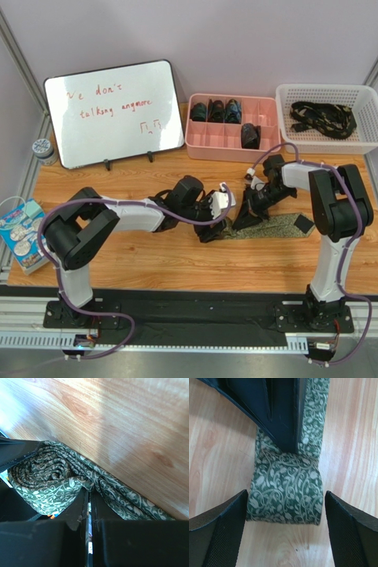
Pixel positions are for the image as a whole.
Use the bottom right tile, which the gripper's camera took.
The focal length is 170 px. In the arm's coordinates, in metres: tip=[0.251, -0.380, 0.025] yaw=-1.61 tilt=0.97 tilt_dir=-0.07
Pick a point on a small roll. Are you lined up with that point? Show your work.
Small roll: pixel (286, 492)
Going straight down, the gripper lands at: (286, 495)
Gap right in the image ≈ -0.001 m
Gap up in the image ≈ 0.003 m
Image right, in the arm's axes = (cos(yaw), sin(yaw)) = (cos(-1.61), sin(-1.61)) = (-0.039, -0.999)
Image up, in the arm's axes = (-sin(yaw), cos(yaw)) = (0.999, -0.039)
Move = gap right · image right + gap up · image up = -0.001 · (-0.039, -0.999) + 0.003 · (0.999, -0.039) = (0.003, 0.001) m
New position = tip + move = (0.251, -0.380) + (0.003, 0.001) = (0.254, -0.379) m
Distance to move = √(0.003² + 0.001²) = 0.003 m
Lined up (within 0.02 m)? 0.003 < 0.02, so yes
